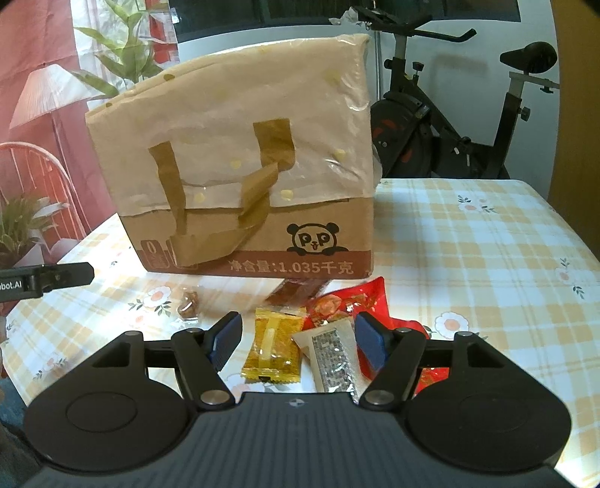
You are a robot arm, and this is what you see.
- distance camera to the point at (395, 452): 0.038 m
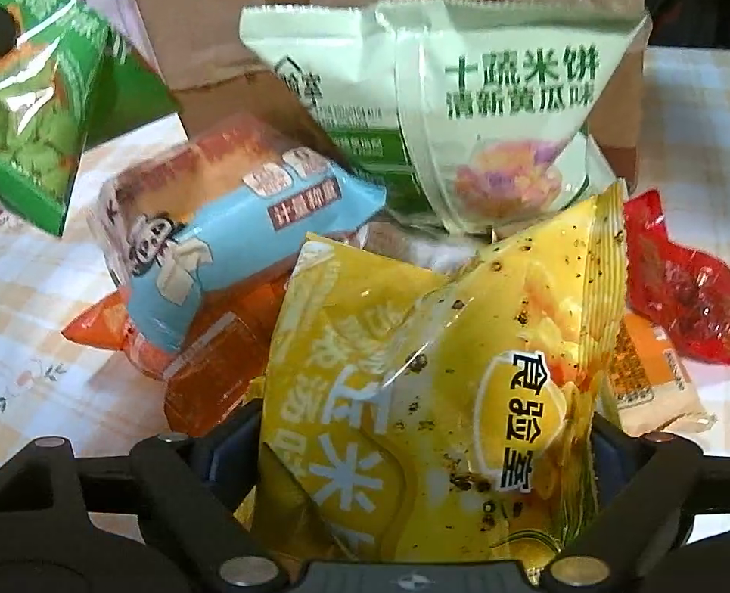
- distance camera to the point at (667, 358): 0.180 m
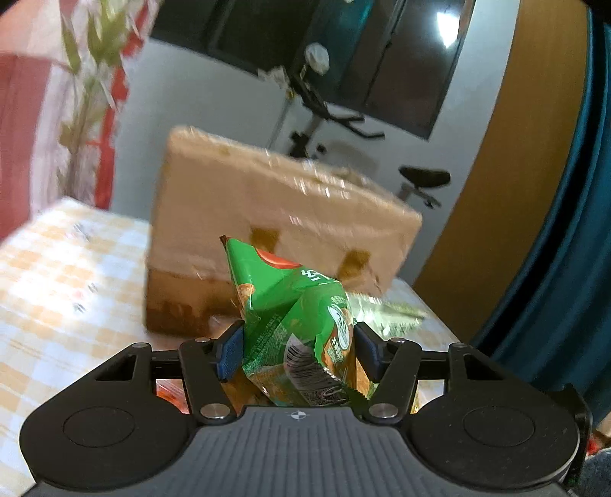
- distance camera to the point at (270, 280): 0.136 m
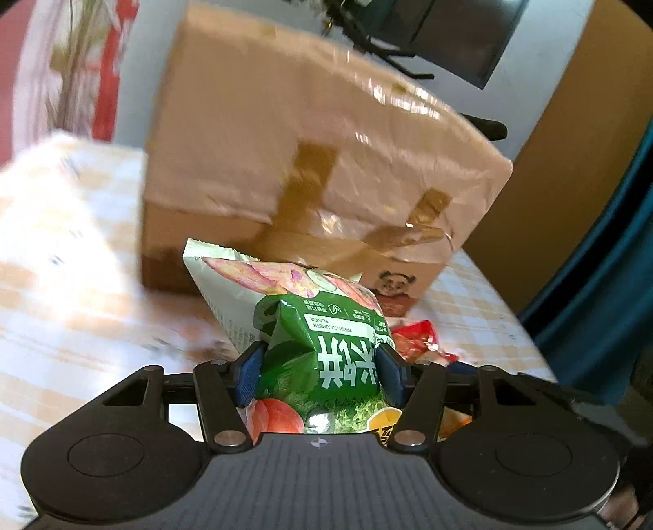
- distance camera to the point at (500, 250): 0.780 m
